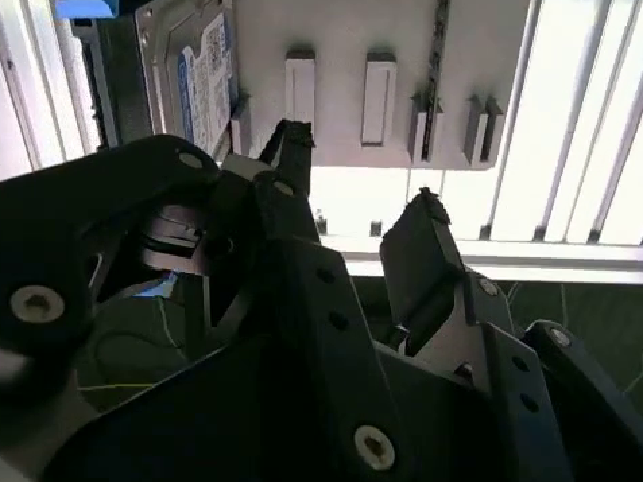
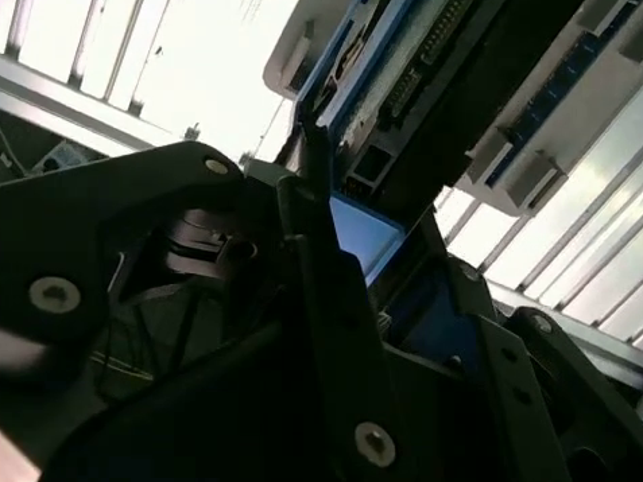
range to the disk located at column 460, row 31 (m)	0.104
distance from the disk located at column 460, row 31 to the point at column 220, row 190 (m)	0.057
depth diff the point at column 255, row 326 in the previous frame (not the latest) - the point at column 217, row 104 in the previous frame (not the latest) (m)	-0.180
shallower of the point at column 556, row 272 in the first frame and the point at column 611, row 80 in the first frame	point at column 611, row 80 in the first frame
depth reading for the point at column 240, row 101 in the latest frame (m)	0.345
